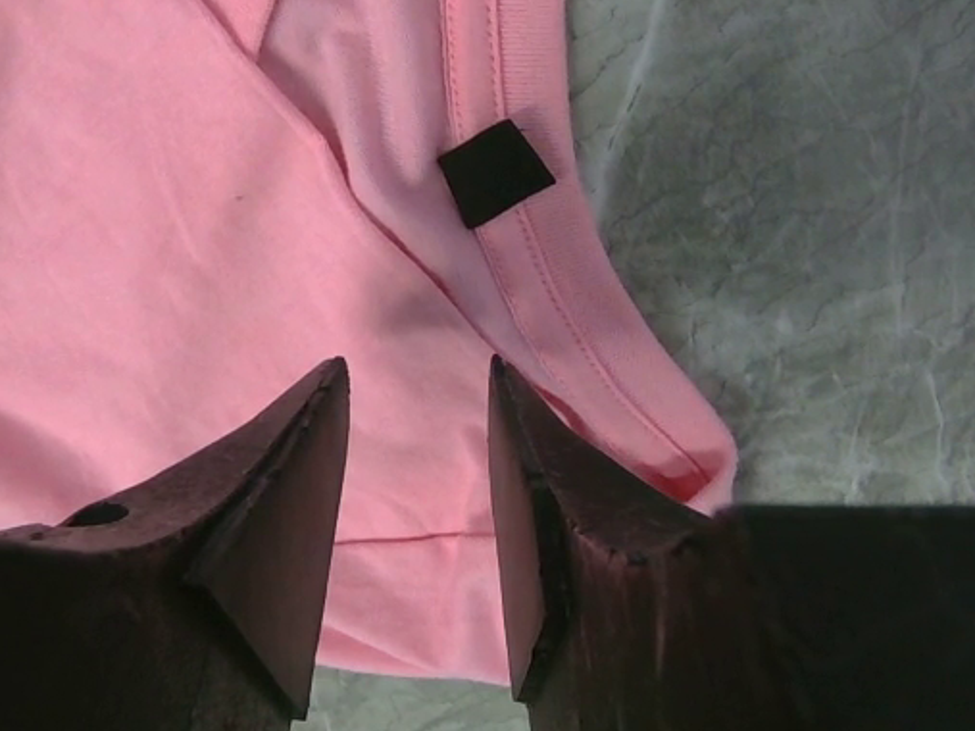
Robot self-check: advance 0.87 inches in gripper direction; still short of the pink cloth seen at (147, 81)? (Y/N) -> Y
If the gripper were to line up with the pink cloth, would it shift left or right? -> Left
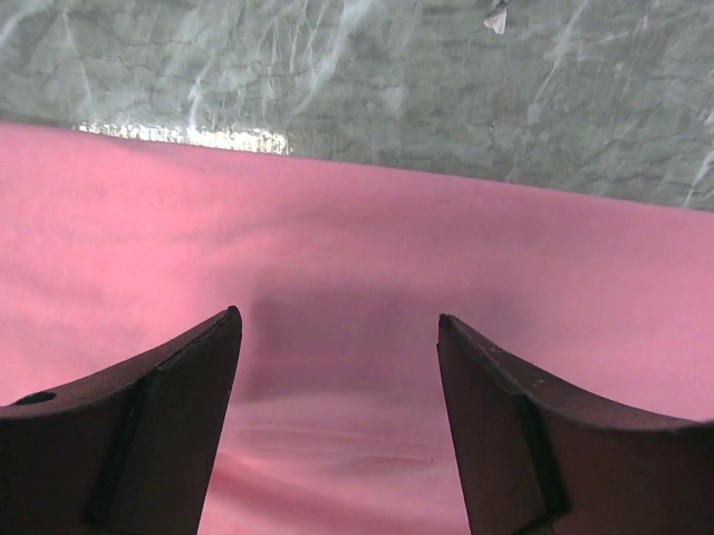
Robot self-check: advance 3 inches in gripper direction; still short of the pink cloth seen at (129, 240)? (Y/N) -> N
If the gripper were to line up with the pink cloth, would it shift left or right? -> Left
